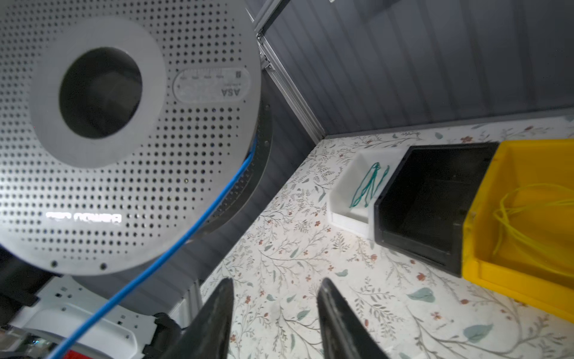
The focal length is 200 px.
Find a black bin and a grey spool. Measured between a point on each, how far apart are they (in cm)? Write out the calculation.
Black bin: pixel (423, 202), depth ≈ 37.5 cm
Grey spool: pixel (104, 195), depth ≈ 11.4 cm
Gap across the image ≈ 37.3 cm
Depth gap = 37.5 − 11.4 = 26.1 cm
Straight-line distance = √(gap across the image² + depth gap²) = √(37.3² + 26.1²) = 45.5 cm
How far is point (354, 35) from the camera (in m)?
0.51
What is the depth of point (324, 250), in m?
0.45
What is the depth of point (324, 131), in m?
0.90
